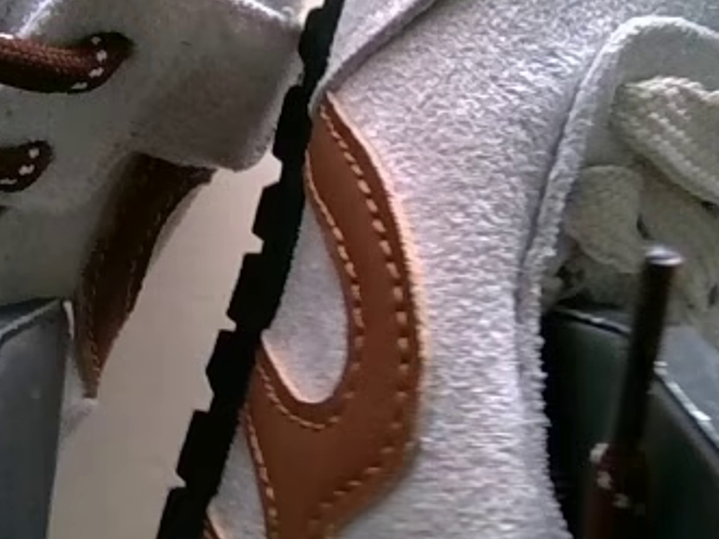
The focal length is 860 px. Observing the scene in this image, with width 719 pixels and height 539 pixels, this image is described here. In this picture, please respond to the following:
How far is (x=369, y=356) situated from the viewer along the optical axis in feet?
0.284

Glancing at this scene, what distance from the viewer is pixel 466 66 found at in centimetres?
9.4

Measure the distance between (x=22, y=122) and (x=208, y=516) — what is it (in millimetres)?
49

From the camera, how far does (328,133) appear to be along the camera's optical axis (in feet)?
0.320

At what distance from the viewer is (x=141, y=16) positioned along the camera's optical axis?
9.2 cm

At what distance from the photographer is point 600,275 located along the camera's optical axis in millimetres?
96

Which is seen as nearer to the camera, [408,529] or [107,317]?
[408,529]

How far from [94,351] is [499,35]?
6.5cm

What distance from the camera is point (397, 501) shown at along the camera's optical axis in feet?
0.268

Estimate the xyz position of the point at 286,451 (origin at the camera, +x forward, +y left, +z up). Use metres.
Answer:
(0.091, 0.008, -0.019)

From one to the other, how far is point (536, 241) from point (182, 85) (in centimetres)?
4.5

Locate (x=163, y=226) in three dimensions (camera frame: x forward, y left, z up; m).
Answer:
(0.123, 0.029, 0.006)

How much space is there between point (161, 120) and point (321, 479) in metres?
0.047

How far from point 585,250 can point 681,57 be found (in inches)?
0.87

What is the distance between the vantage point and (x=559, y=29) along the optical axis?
0.094 metres

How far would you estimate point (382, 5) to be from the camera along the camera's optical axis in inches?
3.90

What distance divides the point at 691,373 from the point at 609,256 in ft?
0.063

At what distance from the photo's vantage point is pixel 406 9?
96 mm

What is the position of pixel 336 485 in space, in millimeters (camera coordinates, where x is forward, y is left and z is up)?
(86, 2, -22)
